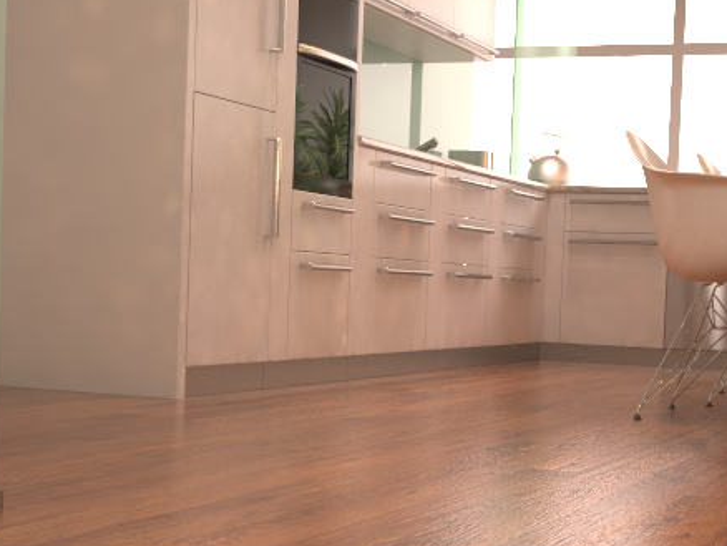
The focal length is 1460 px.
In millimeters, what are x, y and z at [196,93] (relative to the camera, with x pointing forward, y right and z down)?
(4381, -484, -522)

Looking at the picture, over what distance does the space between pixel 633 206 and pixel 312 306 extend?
107 inches

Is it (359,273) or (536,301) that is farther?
(536,301)

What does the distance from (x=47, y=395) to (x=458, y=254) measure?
2.51 metres

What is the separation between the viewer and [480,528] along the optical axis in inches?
86.1

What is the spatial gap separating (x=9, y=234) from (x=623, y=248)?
12.0 feet

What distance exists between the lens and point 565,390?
526cm

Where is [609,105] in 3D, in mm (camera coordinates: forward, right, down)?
(12631, 2131, -1444)

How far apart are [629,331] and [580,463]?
435 cm

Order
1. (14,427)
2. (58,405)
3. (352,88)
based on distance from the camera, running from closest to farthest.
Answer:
(14,427) → (58,405) → (352,88)

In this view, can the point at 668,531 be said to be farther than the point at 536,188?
No

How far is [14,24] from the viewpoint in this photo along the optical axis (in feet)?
15.1

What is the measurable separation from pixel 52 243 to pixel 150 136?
18.2 inches

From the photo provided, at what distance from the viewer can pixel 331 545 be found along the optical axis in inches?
79.2

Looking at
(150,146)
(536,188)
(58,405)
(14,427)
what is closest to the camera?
(14,427)

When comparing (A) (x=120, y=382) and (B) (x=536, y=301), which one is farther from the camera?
(B) (x=536, y=301)

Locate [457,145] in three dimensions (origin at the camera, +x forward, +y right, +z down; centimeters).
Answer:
(826, 53, -71)

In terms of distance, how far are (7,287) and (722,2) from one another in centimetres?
899

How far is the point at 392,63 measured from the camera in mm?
7406

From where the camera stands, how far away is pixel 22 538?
1999 millimetres

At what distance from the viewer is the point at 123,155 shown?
442cm

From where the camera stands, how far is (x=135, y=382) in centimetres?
439

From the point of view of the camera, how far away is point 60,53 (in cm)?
451
